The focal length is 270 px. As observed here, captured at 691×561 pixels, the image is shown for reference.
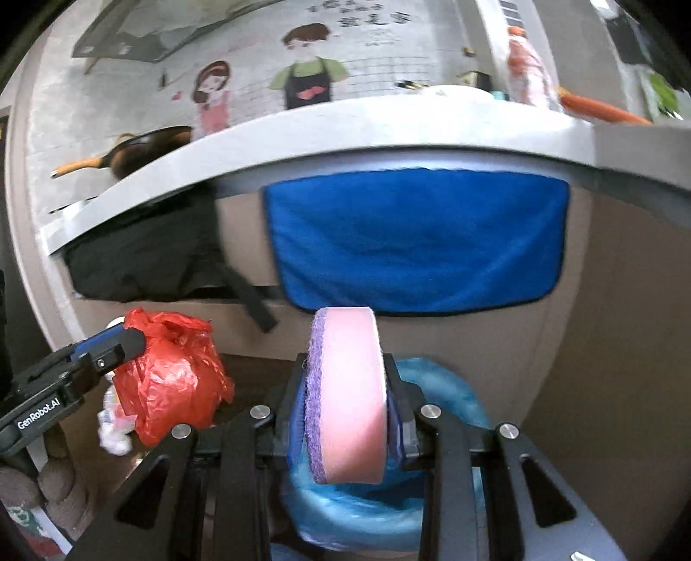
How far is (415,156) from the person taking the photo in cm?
24.9

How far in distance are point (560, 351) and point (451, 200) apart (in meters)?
0.294

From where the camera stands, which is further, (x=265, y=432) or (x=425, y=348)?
(x=425, y=348)

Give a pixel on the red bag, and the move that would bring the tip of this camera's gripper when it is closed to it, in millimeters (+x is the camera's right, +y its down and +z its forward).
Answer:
(171, 380), offset (-118, 24, 17)

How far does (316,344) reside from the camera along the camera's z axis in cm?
11.2

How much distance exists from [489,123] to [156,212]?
0.469 metres

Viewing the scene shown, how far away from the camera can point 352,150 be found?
250 mm

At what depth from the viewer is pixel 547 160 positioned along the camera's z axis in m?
0.214

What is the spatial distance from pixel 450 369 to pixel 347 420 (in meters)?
0.319

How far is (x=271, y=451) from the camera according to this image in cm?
6.6

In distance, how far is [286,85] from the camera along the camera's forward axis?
0.671 metres

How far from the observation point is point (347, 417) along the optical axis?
86mm

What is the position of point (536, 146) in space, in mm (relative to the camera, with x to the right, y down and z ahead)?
(197, -148, 187)

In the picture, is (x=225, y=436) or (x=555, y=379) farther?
(x=555, y=379)

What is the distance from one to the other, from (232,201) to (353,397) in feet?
0.987

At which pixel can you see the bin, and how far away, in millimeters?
[445,388], 308 millimeters

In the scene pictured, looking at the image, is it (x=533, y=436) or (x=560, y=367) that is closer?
(x=560, y=367)

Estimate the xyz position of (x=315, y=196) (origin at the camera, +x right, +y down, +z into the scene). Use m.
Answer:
(-0.030, -0.103, 0.273)

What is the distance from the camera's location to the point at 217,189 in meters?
0.309
